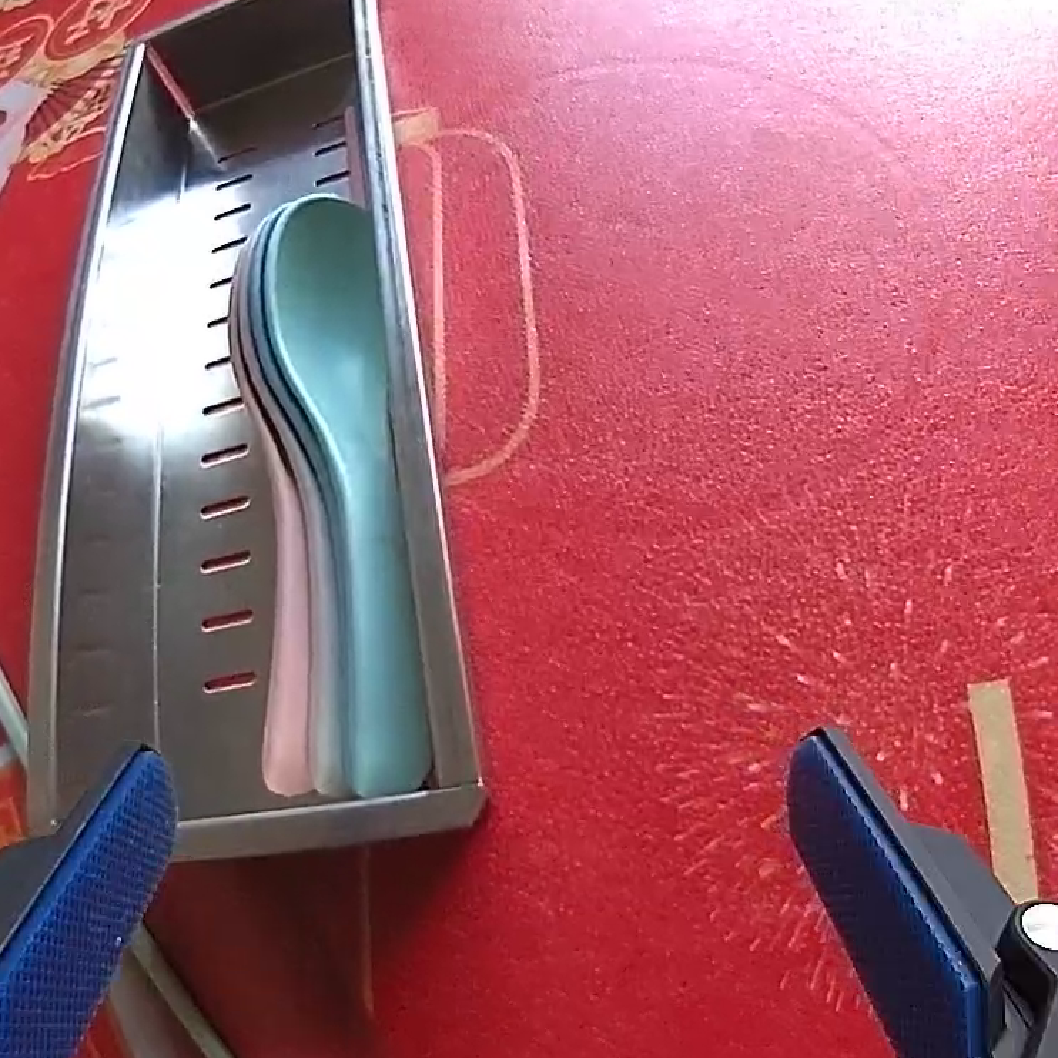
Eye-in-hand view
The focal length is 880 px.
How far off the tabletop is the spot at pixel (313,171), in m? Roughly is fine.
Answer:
0.00 metres.
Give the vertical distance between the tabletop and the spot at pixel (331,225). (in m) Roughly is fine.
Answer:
0.03 metres.
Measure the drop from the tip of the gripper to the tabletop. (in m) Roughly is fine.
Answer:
0.05 metres.
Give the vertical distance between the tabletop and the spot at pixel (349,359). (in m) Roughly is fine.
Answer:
0.02 metres.
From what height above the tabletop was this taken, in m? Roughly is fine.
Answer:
0.18 metres.
